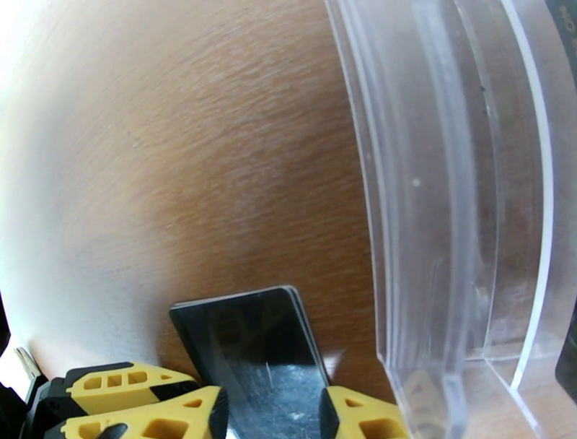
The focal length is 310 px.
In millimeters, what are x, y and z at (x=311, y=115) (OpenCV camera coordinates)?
(7, -29, 67)

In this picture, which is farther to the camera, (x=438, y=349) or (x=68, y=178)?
(x=68, y=178)

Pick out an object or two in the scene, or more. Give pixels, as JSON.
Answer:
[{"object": "clear box", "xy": [446, 180]}]

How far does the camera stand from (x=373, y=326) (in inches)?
3.04

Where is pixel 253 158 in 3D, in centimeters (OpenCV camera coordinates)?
(-0.7, -2.1, 7.6)

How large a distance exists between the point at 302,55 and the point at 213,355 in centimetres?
9.9

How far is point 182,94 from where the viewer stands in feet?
0.26

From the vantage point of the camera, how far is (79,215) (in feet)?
0.39

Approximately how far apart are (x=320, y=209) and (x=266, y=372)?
2.24 inches

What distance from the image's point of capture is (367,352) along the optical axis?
81mm

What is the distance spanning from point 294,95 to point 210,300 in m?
0.07

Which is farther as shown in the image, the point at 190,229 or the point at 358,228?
the point at 190,229

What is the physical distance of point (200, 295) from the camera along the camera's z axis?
0.326ft

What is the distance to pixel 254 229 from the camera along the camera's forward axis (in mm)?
83

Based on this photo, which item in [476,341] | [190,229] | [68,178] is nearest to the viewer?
[476,341]

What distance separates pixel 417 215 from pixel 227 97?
0.06m

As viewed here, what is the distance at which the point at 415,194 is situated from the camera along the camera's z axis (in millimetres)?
62

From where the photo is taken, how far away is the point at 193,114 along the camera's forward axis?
0.08 meters
